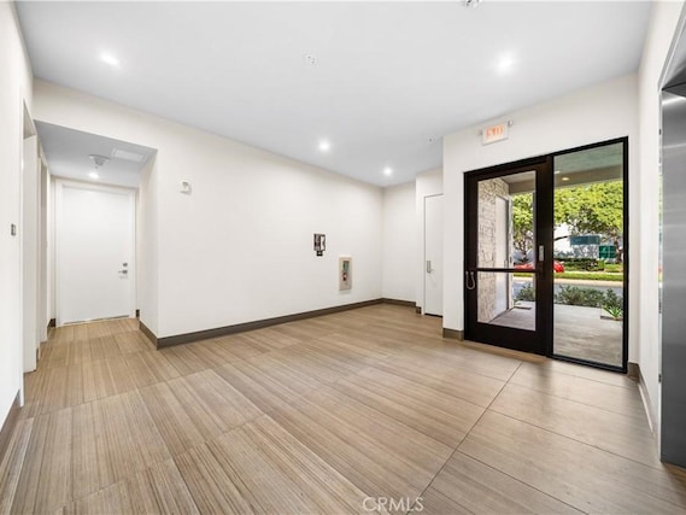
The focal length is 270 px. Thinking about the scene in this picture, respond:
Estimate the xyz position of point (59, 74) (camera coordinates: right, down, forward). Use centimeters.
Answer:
(-300, -195, 307)

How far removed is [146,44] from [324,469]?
3.74 metres

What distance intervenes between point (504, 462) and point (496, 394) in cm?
90

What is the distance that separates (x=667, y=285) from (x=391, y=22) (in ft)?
9.06

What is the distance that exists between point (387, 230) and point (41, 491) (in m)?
6.72

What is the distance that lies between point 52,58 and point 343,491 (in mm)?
4495

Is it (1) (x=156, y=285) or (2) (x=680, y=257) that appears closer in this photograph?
(2) (x=680, y=257)

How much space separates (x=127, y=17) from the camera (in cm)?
230

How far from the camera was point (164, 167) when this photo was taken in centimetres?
403

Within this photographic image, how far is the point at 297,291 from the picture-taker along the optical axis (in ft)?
18.2

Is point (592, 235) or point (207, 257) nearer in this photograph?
point (207, 257)

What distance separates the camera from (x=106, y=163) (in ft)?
15.3

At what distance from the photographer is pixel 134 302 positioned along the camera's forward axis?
6061 mm

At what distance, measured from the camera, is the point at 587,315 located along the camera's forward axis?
5896 millimetres

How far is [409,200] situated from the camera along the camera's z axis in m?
6.86

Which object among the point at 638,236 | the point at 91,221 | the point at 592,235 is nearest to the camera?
the point at 638,236

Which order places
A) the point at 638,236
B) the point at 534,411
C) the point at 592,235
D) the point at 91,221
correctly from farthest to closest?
the point at 592,235
the point at 91,221
the point at 638,236
the point at 534,411

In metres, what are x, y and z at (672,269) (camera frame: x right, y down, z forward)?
(2.06, 0.08, 1.55)

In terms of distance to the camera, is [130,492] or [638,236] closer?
[130,492]

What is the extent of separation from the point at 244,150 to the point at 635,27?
4963 mm

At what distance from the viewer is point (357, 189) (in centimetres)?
676

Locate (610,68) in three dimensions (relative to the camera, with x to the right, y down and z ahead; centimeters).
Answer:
(276, -195, 260)

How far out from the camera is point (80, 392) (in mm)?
2762
